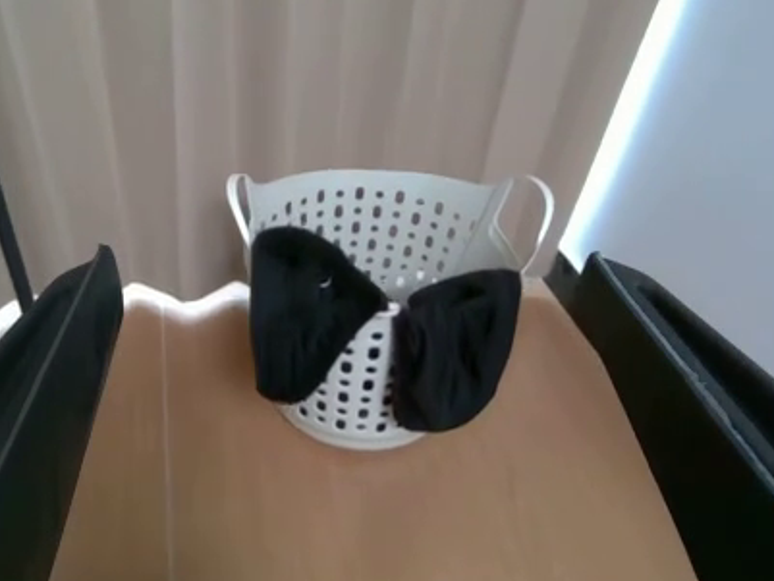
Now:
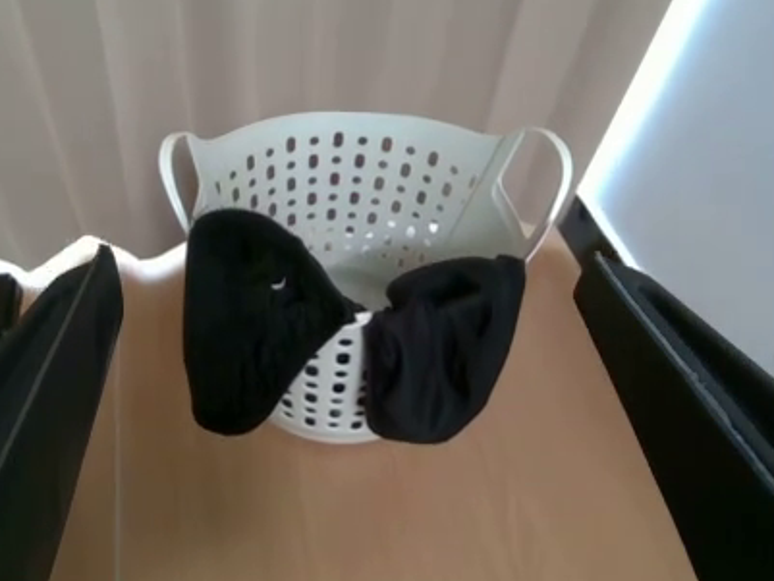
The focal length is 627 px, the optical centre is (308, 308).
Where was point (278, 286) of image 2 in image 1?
[325, 285]
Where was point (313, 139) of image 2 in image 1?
[339, 192]
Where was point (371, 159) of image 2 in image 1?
[387, 210]
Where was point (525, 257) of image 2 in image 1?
[520, 272]
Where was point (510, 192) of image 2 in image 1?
[505, 231]
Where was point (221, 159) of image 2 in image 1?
[266, 202]
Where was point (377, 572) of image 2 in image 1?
[402, 559]
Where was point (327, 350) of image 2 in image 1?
[361, 343]
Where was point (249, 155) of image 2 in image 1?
[288, 202]
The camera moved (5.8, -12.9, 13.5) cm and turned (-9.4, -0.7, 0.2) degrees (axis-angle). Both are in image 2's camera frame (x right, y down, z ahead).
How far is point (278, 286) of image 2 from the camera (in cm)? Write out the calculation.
Same point in image 1: (325, 285)
Lens distortion: small
With the camera's turn undone = (325, 285) rotated by (9.4, 0.7, -0.2) degrees = (333, 180)
Disparity in y = 180 - 286 = -106 px
Pixels from centre = 180 - 308 = -128 px
Depth = (focal length * move down - pixels from centre * move ahead) / disparity = (627 * (-12.9) - (-128) * 13.5) / (-106) = (-8088.3 - (-1728)) / (-106) = -6360.3 / (-106) = 60.0 cm
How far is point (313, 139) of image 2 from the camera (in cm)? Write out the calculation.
Same point in image 1: (339, 192)
Lens distortion: small
With the camera's turn undone = (339, 192) rotated by (9.4, 0.7, -0.2) degrees = (348, 81)
Disparity in y = 81 - 139 = -58 px
Pixels from centre = 81 - 308 = -227 px
Depth = (focal length * move down - pixels from centre * move ahead) / disparity = (627 * (-12.9) - (-227) * 13.5) / (-58) = (-8088.3 - (-3064.5)) / (-58) = -5023.8 / (-58) = 86.6 cm
